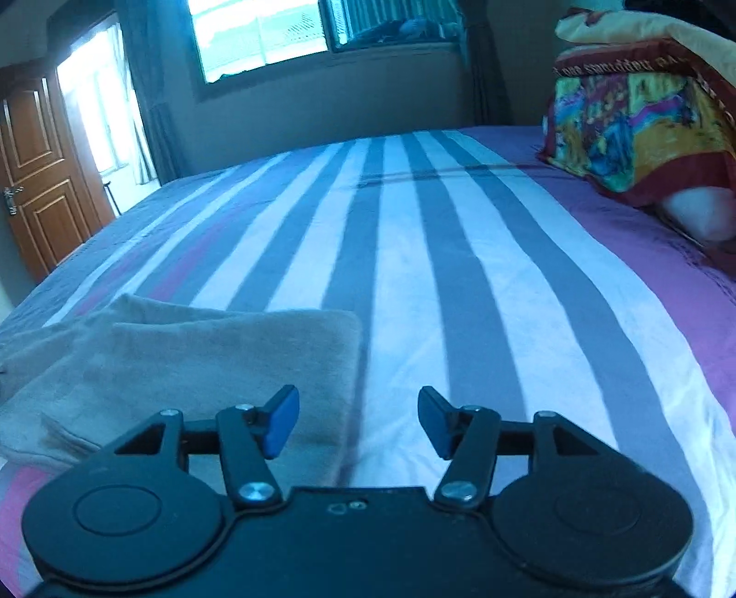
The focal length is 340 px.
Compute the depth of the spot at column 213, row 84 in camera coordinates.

145.7 centimetres.

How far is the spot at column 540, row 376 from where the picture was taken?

18.7 centimetres.

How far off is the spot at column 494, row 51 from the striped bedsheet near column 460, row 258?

162.1 centimetres.

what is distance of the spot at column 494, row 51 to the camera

122.0 centimetres.

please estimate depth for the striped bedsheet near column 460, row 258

31.0 centimetres.

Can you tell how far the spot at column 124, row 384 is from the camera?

22.6 centimetres.

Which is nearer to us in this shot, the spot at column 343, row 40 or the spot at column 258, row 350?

The spot at column 258, row 350.

